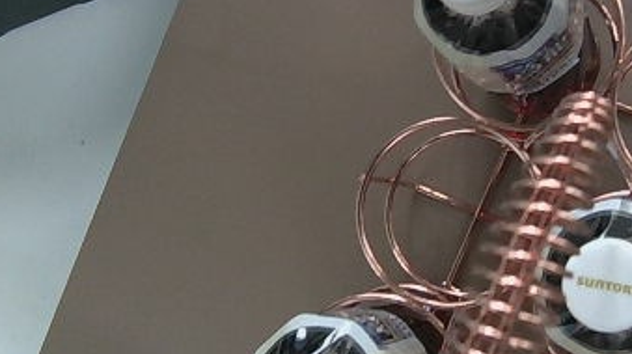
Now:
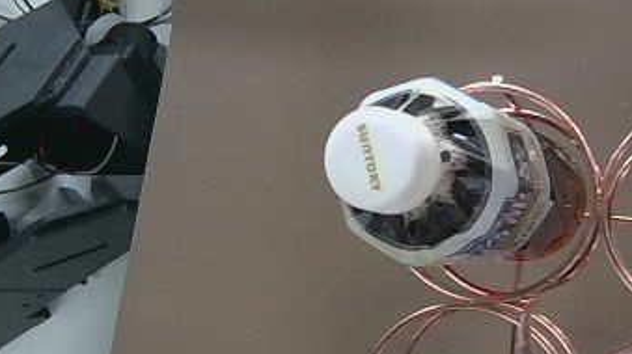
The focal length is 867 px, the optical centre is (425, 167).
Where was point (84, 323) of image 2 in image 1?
[133, 11]
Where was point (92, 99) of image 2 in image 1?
out of view
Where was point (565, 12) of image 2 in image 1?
out of view
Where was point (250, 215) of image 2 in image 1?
out of view
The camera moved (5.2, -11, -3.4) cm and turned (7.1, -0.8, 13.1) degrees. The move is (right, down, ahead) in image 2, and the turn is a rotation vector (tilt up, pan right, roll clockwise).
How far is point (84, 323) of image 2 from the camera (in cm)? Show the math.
Match in image 1: (133, 11)
Lens distortion: small
Without the rotation = (133, 11) rotated by (-7.1, 0.8, -13.1) degrees = (134, 187)
Parallax in y = 187 - 323 = -136 px
Pixels from centre = 187 - 167 = 20 px
Depth = (focal length * move down - pixels from centre * move ahead) / parallax = (867 * (-11) - 20 * (-3.4)) / (-136) = (-9537 - (-68)) / (-136) = -9469 / (-136) = 69.6 cm
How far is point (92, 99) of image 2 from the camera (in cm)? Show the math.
Match in image 1: out of view, so can't triangulate
Depth ~ 57.6 cm
